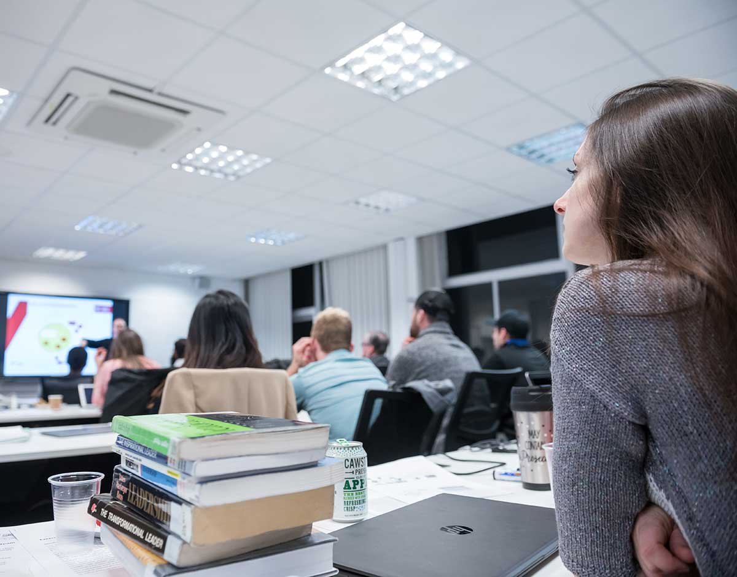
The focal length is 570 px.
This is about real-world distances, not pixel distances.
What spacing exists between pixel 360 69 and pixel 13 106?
2.05 meters

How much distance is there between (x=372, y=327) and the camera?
767cm

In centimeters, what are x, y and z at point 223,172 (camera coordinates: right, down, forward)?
(-117, -93, 459)

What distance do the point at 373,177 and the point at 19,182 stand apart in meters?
2.87

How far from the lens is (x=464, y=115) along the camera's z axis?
3.59 m

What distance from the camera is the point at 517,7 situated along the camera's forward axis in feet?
8.28

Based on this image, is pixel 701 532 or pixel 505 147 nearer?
pixel 701 532

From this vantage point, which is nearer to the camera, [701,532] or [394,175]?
[701,532]

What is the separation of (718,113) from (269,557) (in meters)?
0.76

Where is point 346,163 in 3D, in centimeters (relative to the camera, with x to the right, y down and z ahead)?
(-17, -96, 434)

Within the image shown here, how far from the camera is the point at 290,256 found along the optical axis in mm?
7883

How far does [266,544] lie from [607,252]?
1.94ft

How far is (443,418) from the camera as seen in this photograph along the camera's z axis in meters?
2.32

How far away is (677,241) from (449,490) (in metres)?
0.76

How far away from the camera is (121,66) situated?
289cm

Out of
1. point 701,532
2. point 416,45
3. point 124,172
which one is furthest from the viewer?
point 124,172

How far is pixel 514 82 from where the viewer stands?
10.4 feet

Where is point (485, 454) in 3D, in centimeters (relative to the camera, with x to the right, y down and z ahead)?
(36, 51, 173)

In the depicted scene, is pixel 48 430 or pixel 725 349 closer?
pixel 725 349

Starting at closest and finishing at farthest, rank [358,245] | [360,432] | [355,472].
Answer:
1. [355,472]
2. [360,432]
3. [358,245]

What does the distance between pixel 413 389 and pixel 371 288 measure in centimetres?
551

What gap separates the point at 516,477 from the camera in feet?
4.35

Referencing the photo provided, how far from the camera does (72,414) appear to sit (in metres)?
3.64
